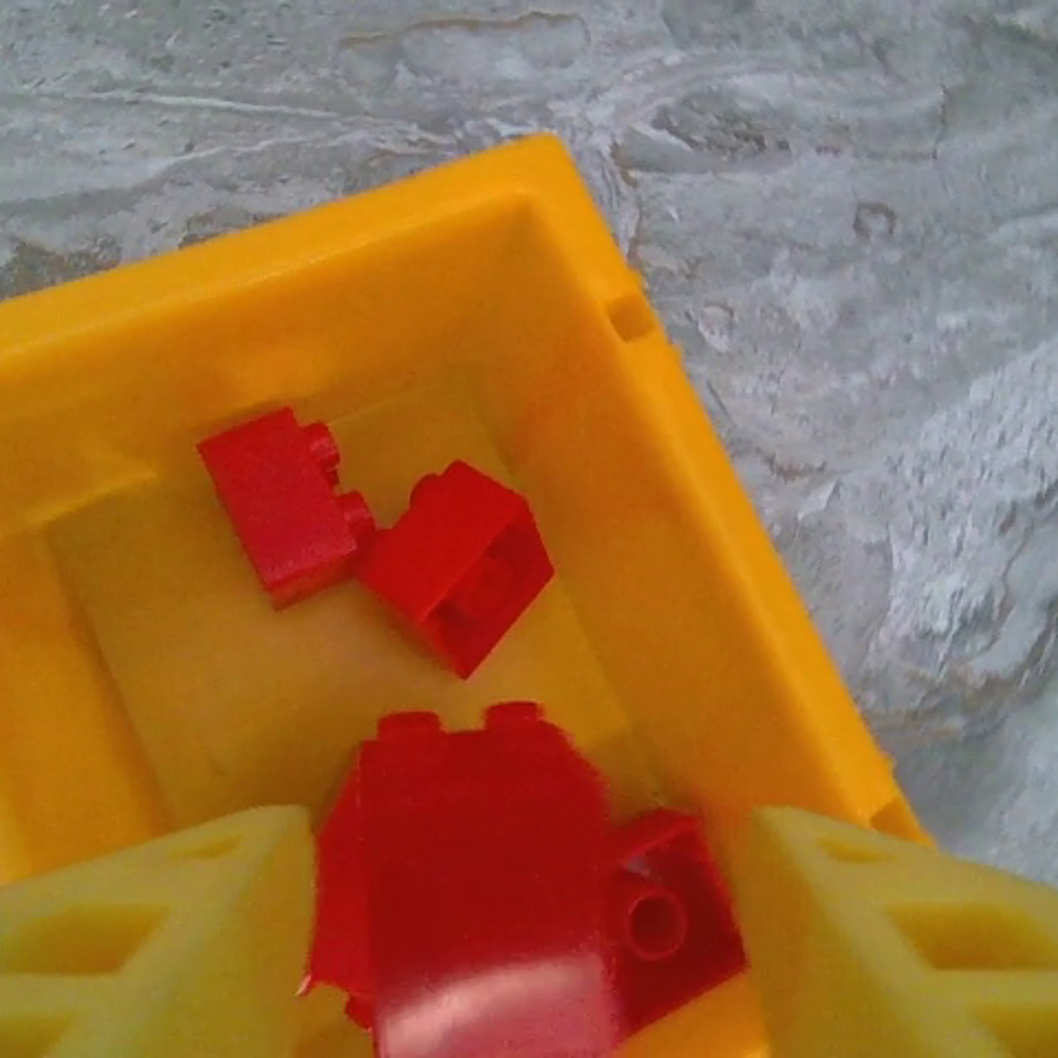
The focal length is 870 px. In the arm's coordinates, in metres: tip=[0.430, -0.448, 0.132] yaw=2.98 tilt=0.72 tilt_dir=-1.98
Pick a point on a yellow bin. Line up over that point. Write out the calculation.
Yellow bin: at (728, 574)
Going straight down, the gripper lands at: (428, 800)
Error right in the image ≈ 0.036 m
Error up in the image ≈ 0.037 m
Image right, in the arm's axes = (cos(yaw), sin(yaw)) = (cos(2.98), sin(2.98)) = (-0.987, 0.161)
Image up, in the arm's axes = (-sin(yaw), cos(yaw)) = (-0.161, -0.987)
Move = error right * image right + error up * image up = 0.036 * (-0.987, 0.161) + 0.037 * (-0.161, -0.987) = (-0.041, -0.031) m
New position = tip + move = (0.430, -0.448) + (-0.041, -0.031) = (0.389, -0.479) m
Distance to move = sqrt((-0.041)^2 + (-0.031)^2) = 0.051 m
Lined up to begin with (within 0.02 m)? 0.051 >= 0.02, so no
